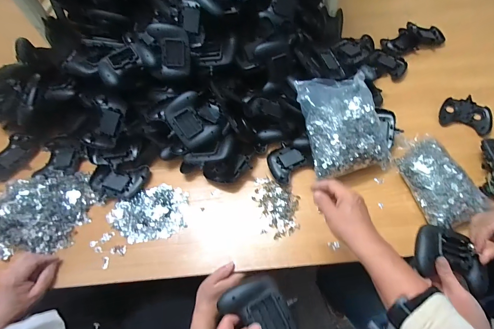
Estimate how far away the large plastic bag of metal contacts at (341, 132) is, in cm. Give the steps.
Edge pixels: (319, 78), (343, 175)
Actual span ~ 21.4 cm
Apparent span = sqrt((343 - 319)**2 + (175 - 78)**2) = 100 px
Focal length ~ 270 px
Depth = focal length * actual span / apparent span = 270 * 21.4 / 100 = 57.8 cm
